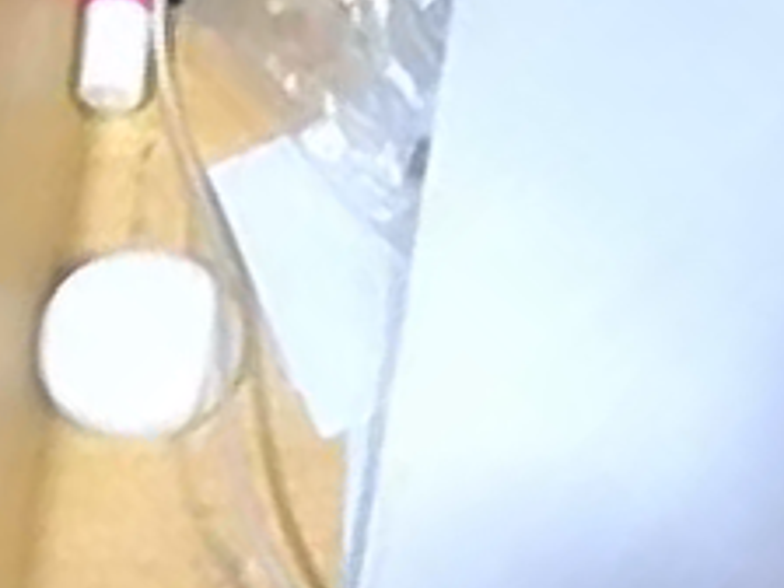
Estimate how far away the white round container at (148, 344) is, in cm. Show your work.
Edges: (35, 344), (238, 344)
True span: about 5.0 cm
Apparent span = 238 - 35 = 203 px
Focal length: about 1960 px
Depth = focal length * true span / apparent span = 1960 * 5.0 / 203 = 48.3 cm
